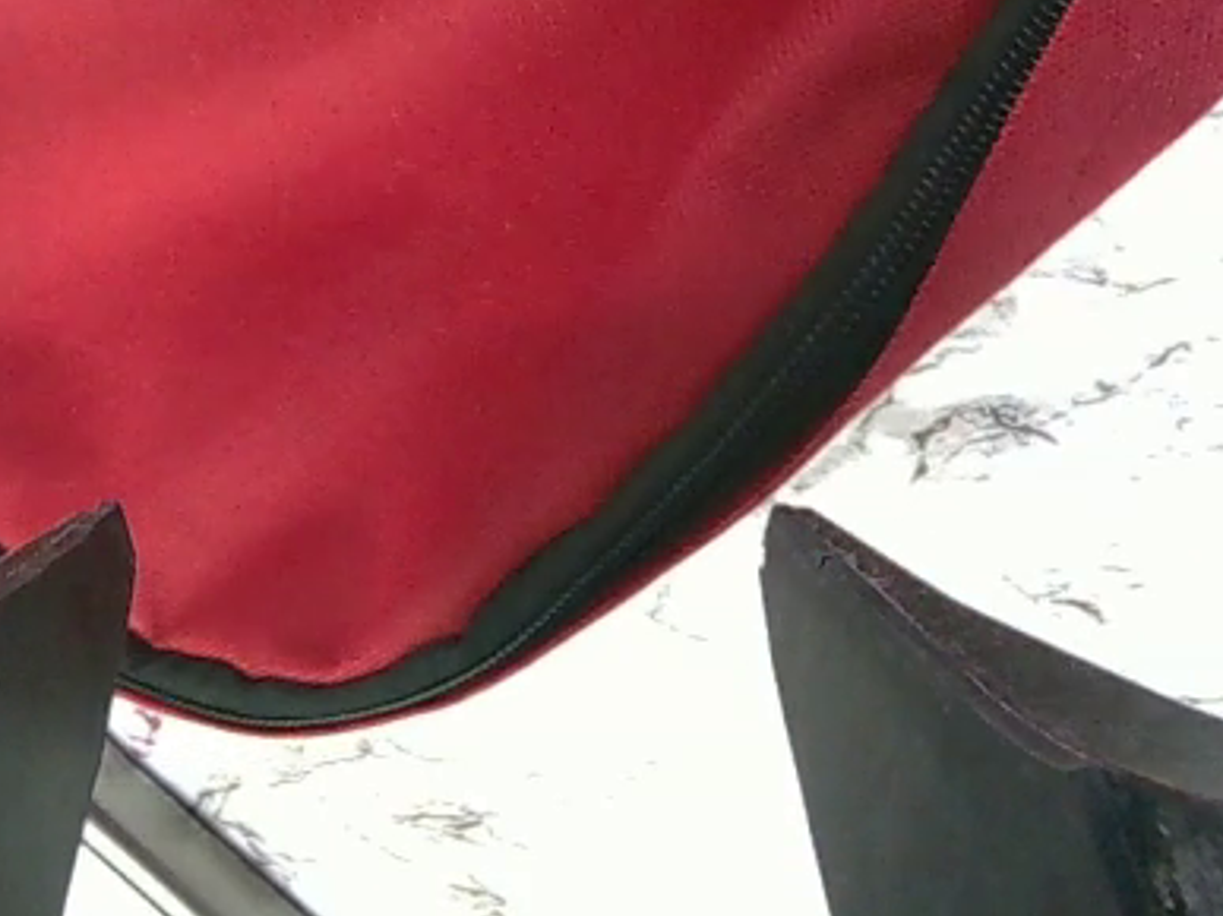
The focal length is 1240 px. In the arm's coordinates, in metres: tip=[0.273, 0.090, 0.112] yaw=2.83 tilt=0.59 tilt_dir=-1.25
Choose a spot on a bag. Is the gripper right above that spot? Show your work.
Bag: at (355, 83)
Spot straight below the gripper: (612, 336)
Error right in the picture ≈ -0.045 m
Error up in the picture ≈ 0.040 m
Picture right, in the arm's axes = (cos(yaw), sin(yaw)) = (cos(2.83), sin(2.83)) = (-0.952, 0.307)
Picture up, in the arm's axes = (-sin(yaw), cos(yaw)) = (-0.307, -0.952)
Move = error right · picture right + error up · picture up = -0.045 · (-0.952, 0.307) + 0.040 · (-0.307, -0.952) = (0.031, -0.052) m
New position = tip + move = (0.273, 0.090) + (0.031, -0.052) = (0.304, 0.038) m
Length of the move = √(0.031² + (-0.052)²) = 0.061 m
Lined up (within 0.02 m)? 0.061 ≥ 0.02, so no
